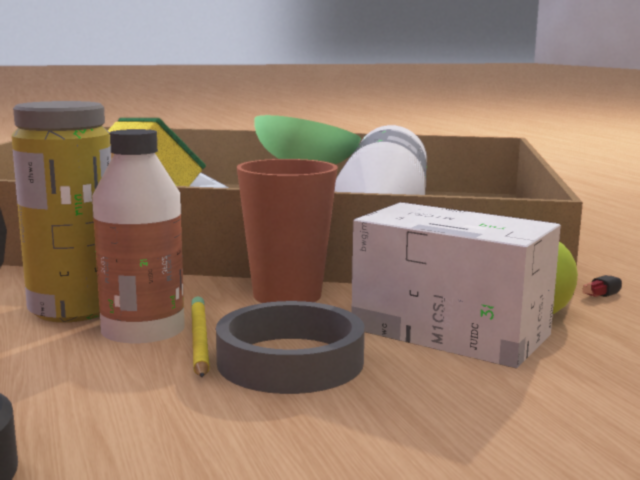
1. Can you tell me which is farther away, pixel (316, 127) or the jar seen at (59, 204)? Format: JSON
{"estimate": "pixel (316, 127)"}
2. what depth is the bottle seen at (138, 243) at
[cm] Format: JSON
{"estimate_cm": 50.1}
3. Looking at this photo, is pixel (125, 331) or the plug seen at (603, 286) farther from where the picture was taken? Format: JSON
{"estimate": "plug seen at (603, 286)"}
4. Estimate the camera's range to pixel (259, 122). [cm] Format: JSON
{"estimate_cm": 85.1}
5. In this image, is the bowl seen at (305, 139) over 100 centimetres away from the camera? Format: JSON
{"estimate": false}
